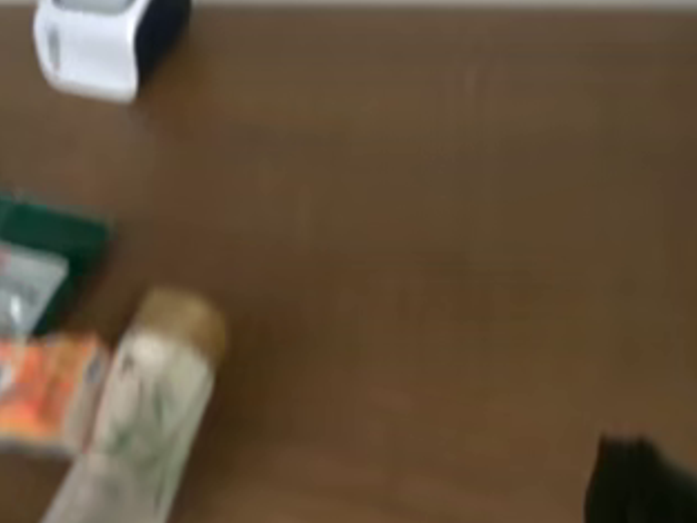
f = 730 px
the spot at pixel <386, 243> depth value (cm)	42.6
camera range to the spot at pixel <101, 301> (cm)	40.2
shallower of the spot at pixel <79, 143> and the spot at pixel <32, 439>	spot at pixel <32, 439>
